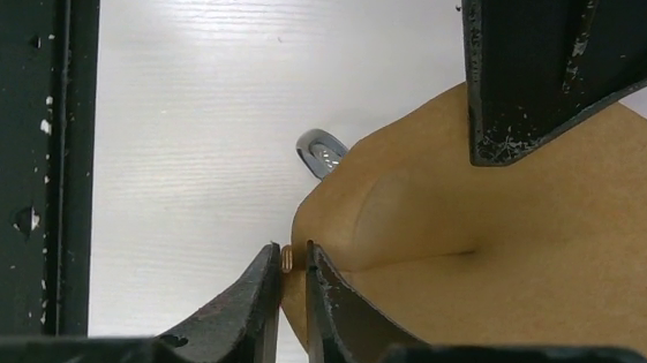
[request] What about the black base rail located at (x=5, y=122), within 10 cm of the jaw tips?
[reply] No
